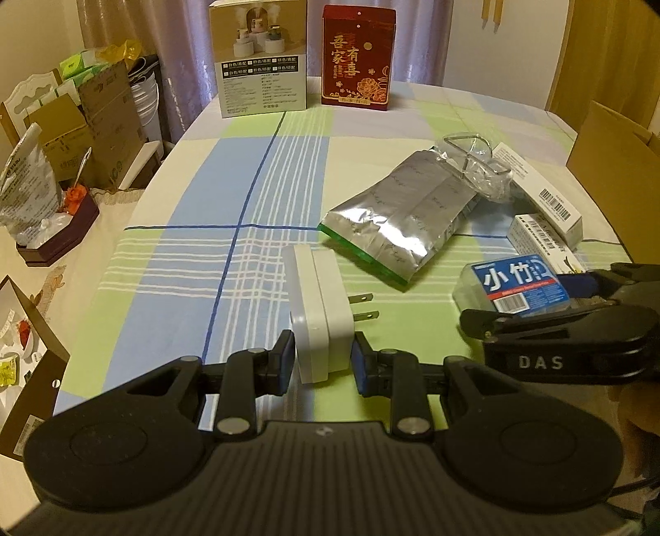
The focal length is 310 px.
Can you tell how far point (x=218, y=232) is from the camera in mm? -> 256 mm
Do you think point (x=426, y=206) or point (x=293, y=277) is closer to the camera? -> point (x=293, y=277)
Tell me how far into the scene point (x=132, y=101) sits, measured from the camera. Report lengths in mm. -> 913 mm
What's the camera depth reading for point (x=191, y=370) in mm? -> 86 mm
what is distance of point (x=102, y=181) to the camera
Report lengths in mm. -> 791 mm
